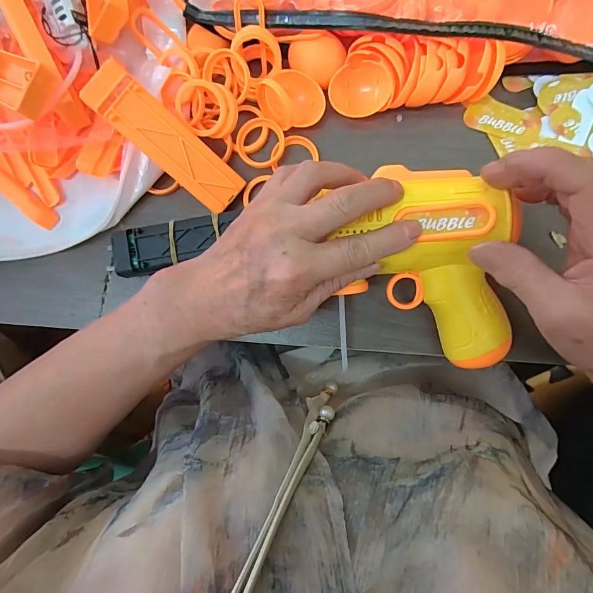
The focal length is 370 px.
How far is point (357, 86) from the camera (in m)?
0.259
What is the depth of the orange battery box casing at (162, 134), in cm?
24.8
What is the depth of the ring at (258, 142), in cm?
27.1
